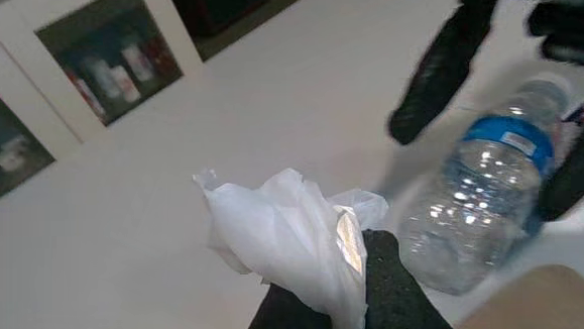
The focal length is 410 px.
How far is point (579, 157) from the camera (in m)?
0.147
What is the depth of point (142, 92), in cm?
95.0
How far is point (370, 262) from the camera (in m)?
0.070
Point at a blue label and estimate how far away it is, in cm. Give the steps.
Position in the image: (510, 131)
Edges: (475, 122), (553, 156)
Size in the image = sqrt((553 - 475)^2 + (156 - 122)^2) = 85 px
Actual size: about 4.1 cm
Distance = focal length * actual size / size in the image = 410 * 4.1 / 85 = 19.8 cm
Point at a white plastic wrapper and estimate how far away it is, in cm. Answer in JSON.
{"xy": [279, 232], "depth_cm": 6.5}
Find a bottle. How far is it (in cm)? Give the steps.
Position in the image: (465, 220)
Edges: (452, 151), (531, 209)
Size in the image = sqrt((531 - 452)^2 + (209 - 151)^2) = 98 px
Actual size: about 4.8 cm
Distance = focal length * actual size / size in the image = 410 * 4.8 / 98 = 20.1 cm
